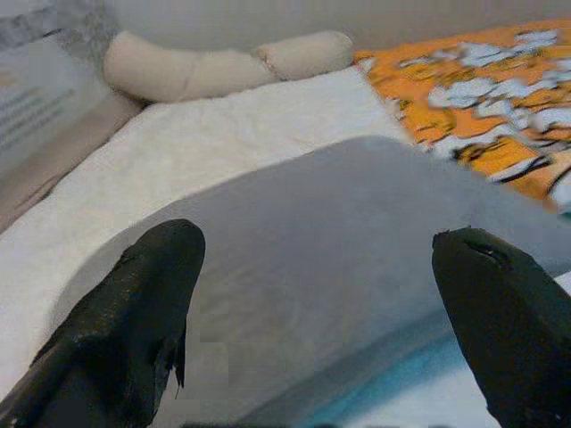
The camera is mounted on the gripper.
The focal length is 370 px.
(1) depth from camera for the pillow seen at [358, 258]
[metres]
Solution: Approximately 0.246m
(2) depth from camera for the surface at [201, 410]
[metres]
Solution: Approximately 0.203m
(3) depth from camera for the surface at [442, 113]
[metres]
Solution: Approximately 0.701m
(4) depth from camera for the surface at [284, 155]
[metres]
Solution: Approximately 0.705m
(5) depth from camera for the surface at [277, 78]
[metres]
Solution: Approximately 1.092m
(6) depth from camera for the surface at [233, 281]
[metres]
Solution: Approximately 0.238m
